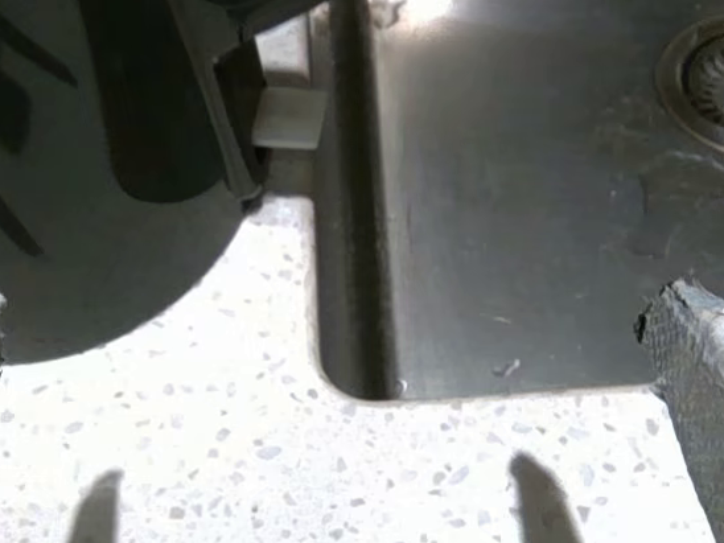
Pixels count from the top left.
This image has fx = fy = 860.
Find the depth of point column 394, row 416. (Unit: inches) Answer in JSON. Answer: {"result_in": 8.8}
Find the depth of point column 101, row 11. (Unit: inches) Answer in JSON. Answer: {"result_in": 6.6}
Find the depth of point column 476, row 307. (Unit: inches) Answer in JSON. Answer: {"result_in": 19.8}
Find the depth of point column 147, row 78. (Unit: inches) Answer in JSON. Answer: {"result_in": 7.4}
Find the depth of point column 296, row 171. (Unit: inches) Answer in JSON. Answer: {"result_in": 10.5}
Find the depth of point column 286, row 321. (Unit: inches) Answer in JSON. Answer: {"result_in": 9.4}
